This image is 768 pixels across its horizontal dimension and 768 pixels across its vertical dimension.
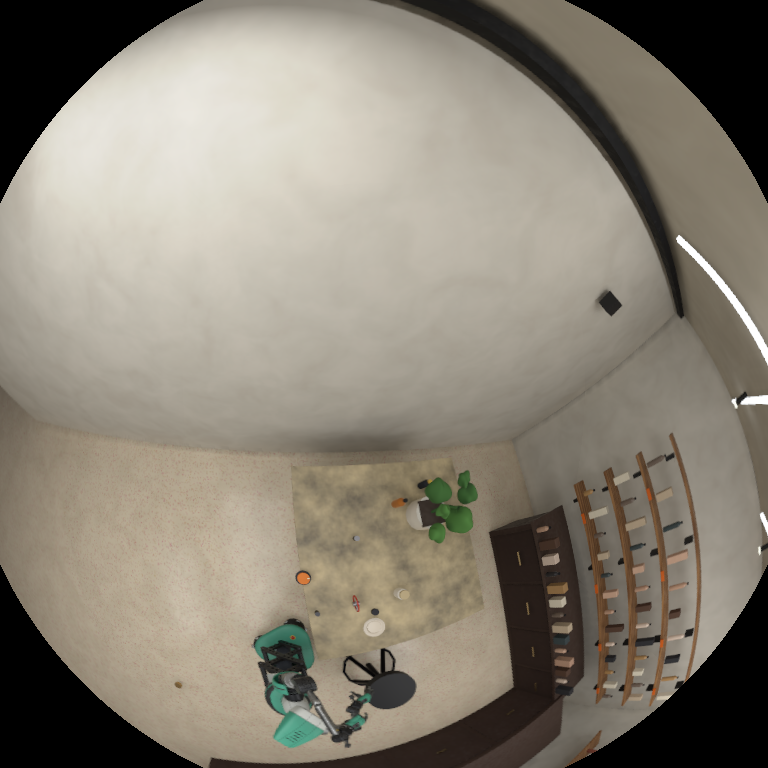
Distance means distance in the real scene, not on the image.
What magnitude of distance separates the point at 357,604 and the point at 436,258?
1.958m

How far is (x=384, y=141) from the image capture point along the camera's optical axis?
0.524 m

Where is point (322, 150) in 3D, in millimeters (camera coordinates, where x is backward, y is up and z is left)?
(-522, 696, 183)

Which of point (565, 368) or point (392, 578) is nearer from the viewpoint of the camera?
point (392, 578)

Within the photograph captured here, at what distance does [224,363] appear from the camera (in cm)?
124.1

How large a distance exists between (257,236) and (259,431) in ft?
5.714

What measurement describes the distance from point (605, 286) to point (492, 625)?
12.597 feet

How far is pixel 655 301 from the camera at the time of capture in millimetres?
1263

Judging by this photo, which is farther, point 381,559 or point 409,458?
point 409,458

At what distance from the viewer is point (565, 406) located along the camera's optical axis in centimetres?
298.1

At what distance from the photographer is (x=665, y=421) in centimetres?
157.2

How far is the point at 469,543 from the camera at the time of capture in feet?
5.910

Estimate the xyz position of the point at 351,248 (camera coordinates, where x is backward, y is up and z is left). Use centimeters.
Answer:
(-85.4, 50.3, 12.1)

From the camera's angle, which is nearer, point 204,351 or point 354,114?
point 354,114

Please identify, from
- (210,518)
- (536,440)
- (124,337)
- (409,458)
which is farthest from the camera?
(536,440)

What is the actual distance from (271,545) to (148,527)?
4.488 feet

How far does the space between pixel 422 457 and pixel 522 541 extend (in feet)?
5.495

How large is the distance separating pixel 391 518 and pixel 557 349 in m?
1.838

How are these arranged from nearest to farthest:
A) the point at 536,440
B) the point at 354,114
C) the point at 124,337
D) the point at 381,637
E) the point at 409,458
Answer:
the point at 354,114 → the point at 124,337 → the point at 381,637 → the point at 409,458 → the point at 536,440

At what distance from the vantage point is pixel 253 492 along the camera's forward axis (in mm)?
2201

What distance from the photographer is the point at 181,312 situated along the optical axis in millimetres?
885

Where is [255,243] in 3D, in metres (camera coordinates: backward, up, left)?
(-0.744, 0.506, 0.462)

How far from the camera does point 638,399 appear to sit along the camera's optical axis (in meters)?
1.945
